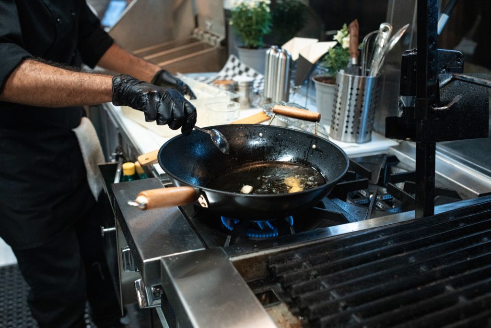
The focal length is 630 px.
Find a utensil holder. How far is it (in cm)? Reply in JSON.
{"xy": [354, 107], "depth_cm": 147.6}
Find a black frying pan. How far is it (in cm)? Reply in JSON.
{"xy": [244, 148], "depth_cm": 123.9}
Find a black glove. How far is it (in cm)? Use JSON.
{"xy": [155, 102], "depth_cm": 114.2}
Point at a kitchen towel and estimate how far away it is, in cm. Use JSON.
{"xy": [89, 153], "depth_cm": 160.4}
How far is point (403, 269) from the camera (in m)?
0.95
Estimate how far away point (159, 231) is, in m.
1.05
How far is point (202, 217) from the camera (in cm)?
111.8
